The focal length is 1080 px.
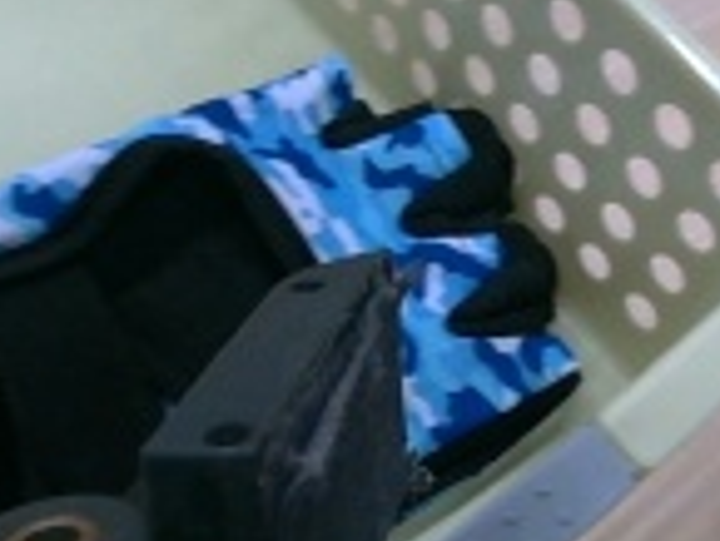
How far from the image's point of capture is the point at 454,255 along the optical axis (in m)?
0.227

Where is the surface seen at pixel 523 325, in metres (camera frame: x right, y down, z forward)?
(0.034, 0.011, 0.220)

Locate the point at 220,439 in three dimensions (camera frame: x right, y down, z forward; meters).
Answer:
(-0.009, 0.011, 0.074)

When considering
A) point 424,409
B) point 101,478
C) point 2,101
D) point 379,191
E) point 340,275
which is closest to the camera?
point 340,275

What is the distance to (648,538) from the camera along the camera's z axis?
224 millimetres

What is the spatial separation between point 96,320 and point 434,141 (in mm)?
77

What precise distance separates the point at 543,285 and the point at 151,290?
7.8 cm

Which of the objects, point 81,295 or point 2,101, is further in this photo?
point 2,101

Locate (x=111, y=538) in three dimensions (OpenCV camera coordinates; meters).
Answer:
(-0.015, 0.016, 0.071)

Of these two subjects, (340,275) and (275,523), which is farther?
(340,275)

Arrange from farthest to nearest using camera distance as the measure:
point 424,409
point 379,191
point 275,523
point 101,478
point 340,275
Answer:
point 379,191 > point 424,409 > point 101,478 > point 340,275 > point 275,523

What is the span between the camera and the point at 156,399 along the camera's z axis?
199mm

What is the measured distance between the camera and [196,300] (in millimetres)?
210

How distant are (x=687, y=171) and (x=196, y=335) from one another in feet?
0.312

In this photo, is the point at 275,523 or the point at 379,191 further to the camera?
the point at 379,191

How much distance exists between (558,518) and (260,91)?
0.130m

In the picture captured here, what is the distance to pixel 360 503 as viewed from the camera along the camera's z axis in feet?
0.288

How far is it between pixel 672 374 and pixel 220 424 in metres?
0.093

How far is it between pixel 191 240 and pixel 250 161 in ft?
0.067

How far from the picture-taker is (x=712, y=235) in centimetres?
19.5

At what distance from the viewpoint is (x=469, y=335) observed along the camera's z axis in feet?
0.718

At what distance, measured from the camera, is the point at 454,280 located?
225 mm

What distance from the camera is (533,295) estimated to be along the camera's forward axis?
225 mm
